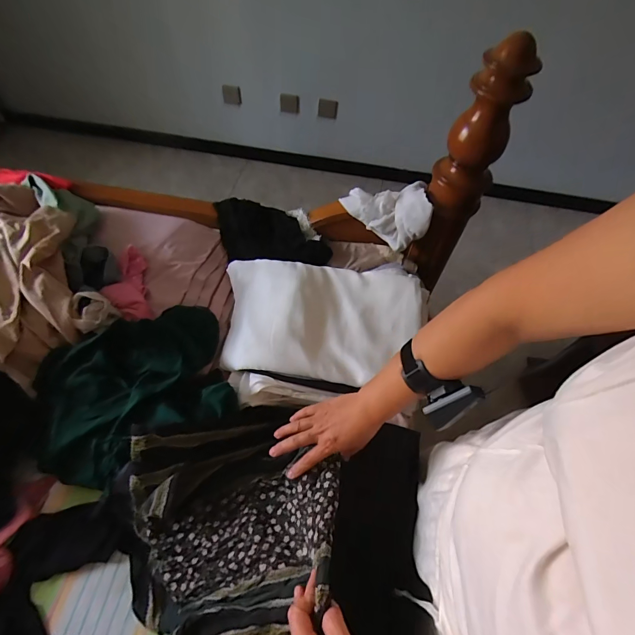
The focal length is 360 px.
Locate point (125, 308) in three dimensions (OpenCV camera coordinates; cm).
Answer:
(-36.5, -1.7, 68.4)

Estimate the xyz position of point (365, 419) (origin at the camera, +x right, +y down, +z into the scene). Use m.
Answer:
(0.068, 0.143, 0.506)

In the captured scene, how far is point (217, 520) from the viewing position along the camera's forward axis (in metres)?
0.555

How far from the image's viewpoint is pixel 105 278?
28.61 inches

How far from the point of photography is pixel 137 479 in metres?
0.536

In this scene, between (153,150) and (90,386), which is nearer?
(90,386)

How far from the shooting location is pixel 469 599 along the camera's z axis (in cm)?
28.4

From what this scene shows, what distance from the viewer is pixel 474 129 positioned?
25.77 inches

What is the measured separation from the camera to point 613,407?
21.4 centimetres

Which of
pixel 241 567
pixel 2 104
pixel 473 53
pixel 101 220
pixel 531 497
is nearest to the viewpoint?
pixel 531 497

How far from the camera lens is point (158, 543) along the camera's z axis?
535 millimetres

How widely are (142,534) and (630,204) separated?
696mm

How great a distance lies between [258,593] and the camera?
46.3cm

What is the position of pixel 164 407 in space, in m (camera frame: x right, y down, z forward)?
(-0.245, 0.144, 0.577)

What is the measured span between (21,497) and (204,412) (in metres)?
0.338

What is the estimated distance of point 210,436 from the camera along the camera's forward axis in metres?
0.567

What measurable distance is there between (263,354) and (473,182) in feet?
1.680

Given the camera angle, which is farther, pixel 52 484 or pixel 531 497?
pixel 52 484

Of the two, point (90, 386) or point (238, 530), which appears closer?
point (238, 530)

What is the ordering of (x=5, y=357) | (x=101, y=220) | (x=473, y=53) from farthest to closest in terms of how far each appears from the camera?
(x=473, y=53)
(x=101, y=220)
(x=5, y=357)

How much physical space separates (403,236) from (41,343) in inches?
29.13

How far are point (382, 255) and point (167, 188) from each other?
156.7cm

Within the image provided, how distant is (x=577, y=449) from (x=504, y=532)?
90mm
